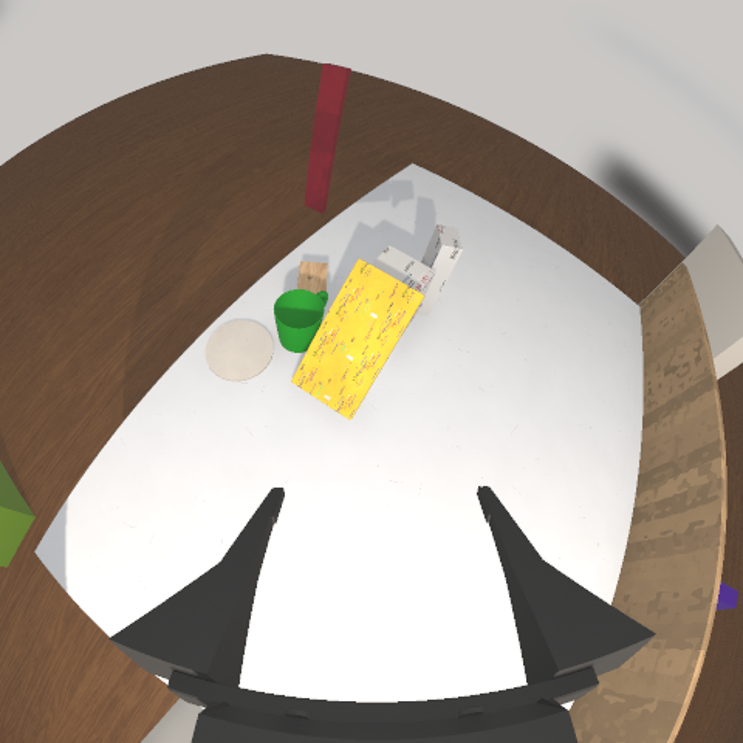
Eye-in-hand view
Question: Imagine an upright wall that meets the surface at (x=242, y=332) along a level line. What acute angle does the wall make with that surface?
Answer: Approx. 90 degrees.

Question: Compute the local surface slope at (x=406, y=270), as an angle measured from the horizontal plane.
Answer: Approx. 0 degrees.

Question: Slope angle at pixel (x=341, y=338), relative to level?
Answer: Approx. 43 degrees.

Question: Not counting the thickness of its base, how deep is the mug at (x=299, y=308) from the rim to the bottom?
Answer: Approx. 0.064 m.

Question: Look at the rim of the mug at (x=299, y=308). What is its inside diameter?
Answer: Approx. 0.068 m.

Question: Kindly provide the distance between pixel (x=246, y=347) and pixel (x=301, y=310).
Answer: Approx. 0.098 m.

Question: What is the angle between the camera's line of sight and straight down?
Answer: Approx. 31 degrees.

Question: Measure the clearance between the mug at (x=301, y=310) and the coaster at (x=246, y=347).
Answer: Approx. 0.011 m.

